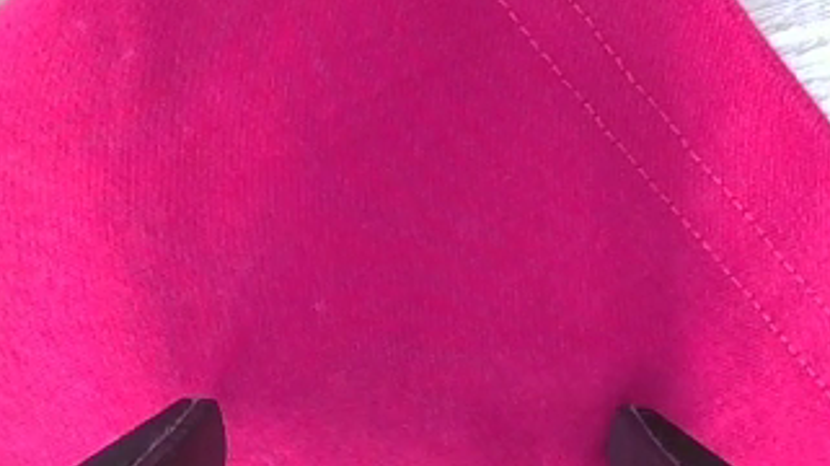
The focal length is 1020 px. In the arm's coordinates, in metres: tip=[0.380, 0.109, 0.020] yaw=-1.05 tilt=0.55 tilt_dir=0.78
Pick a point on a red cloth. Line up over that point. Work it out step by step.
Red cloth: pixel (381, 135)
Spot straight below the gripper: (411, 426)
Offset right in the picture ≈ -0.004 m
Offset up in the picture ≈ 0.044 m
Picture right, in the arm's axes = (cos(yaw), sin(yaw)) = (cos(-1.05), sin(-1.05)) = (0.498, -0.867)
Picture up, in the arm's axes = (-sin(yaw), cos(yaw)) = (0.867, 0.498)
Move = offset right × picture right + offset up × picture up = -0.004 × (0.498, -0.867) + 0.044 × (0.867, 0.498) = (0.036, 0.025) m
Target = tip + move = (0.380, 0.109) + (0.036, 0.025) = (0.416, 0.134) m
Distance to move = √(0.036² + 0.025²) = 0.044 m
Lined up before moving (within 0.02 m)? 0.044 ≥ 0.02, so no
